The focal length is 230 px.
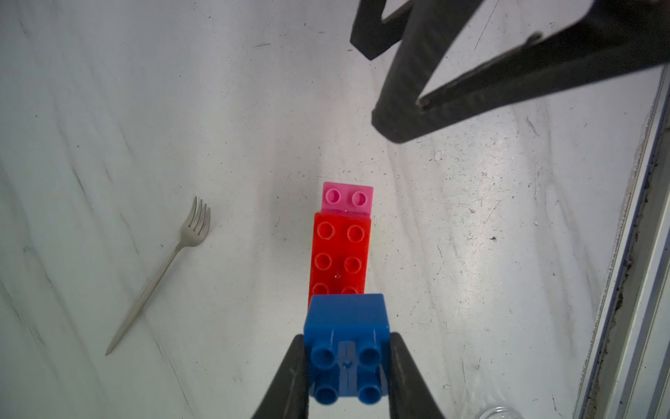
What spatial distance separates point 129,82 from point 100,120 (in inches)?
1.86

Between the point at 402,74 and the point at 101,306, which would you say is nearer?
the point at 402,74

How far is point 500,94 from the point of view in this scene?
0.222 ft

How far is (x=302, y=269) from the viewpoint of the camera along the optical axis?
24.2cm

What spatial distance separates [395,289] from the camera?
0.24m

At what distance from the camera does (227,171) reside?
234mm

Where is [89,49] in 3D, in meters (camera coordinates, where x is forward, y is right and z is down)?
(0.225, -0.247, -0.144)

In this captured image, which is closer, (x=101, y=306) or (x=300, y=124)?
(x=300, y=124)

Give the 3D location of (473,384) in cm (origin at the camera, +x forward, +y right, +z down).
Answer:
(25.0, 13.4, 17.3)

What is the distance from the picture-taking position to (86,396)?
266mm

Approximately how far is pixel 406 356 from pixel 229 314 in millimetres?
232

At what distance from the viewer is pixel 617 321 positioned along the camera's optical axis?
0.774ft

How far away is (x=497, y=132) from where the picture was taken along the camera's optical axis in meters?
0.22

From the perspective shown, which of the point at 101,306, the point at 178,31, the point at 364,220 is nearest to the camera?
the point at 364,220

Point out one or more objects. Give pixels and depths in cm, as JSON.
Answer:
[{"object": "metal fork", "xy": [195, 229], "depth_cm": 24.0}, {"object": "blue brick", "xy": [345, 320], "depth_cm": 8.3}]

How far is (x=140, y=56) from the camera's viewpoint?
224 mm

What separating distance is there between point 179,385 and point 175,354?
0.115 feet

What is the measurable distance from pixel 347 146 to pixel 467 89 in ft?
0.54
